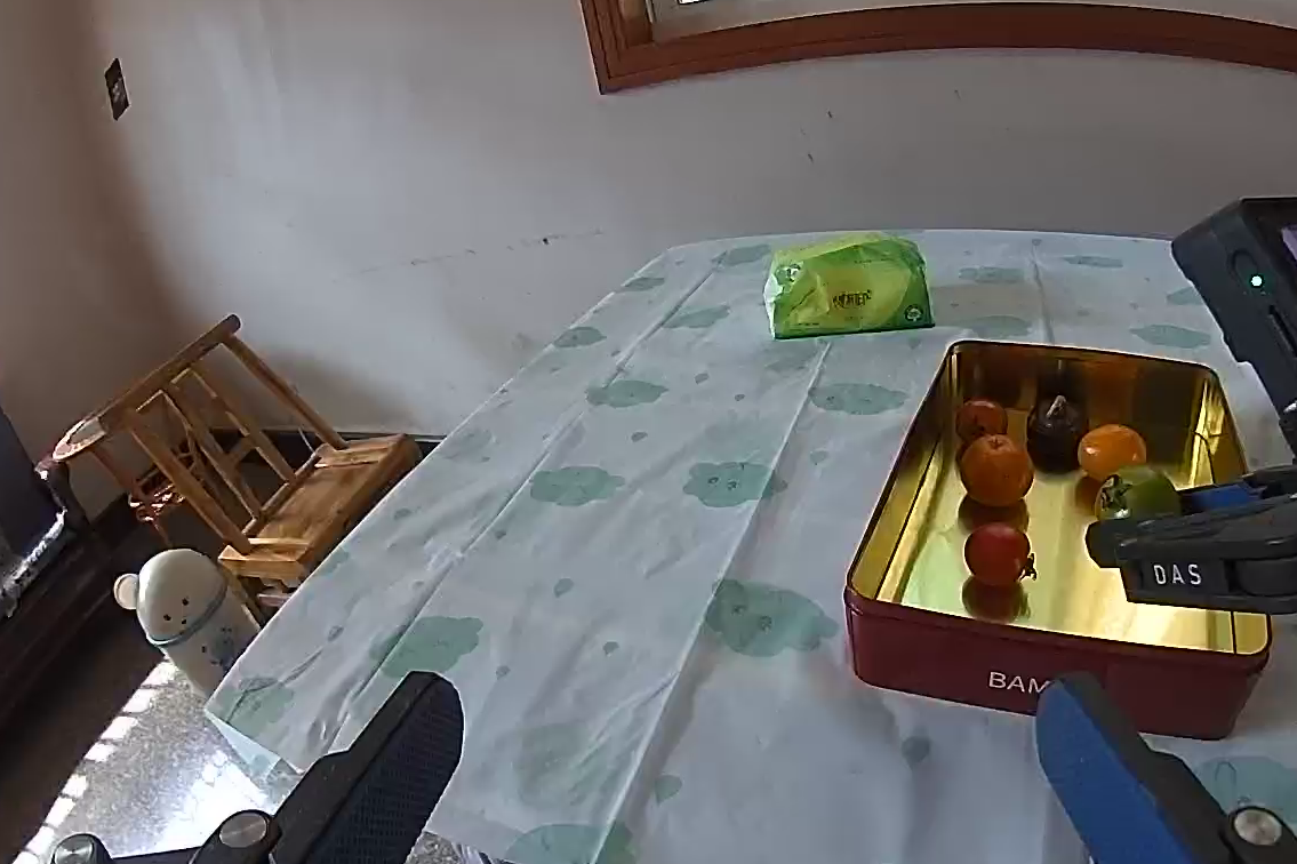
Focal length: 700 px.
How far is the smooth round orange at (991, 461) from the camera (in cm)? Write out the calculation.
Real span ~ 3.8 cm
Edge pixels: (980, 438), (1012, 503)
Span in pixels = sqrt((1012 - 980)**2 + (503 - 438)**2) = 72 px
Depth = focal length * real span / span in pixels = 700 * 3.8 / 72 = 36.9 cm
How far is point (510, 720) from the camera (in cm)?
30.1
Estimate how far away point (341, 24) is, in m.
1.063
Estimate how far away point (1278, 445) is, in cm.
36.3
